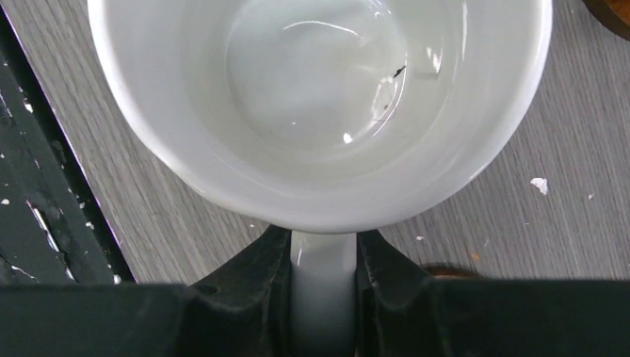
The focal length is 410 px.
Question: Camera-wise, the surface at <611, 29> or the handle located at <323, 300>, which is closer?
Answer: handle located at <323, 300>

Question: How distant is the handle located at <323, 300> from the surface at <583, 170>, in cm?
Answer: 15.8

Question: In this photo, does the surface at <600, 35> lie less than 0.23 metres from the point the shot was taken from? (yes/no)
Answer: Yes.

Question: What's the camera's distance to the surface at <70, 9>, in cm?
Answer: 16.5

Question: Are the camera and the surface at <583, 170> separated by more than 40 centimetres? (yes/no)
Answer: No.

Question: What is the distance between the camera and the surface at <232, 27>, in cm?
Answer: 13.5

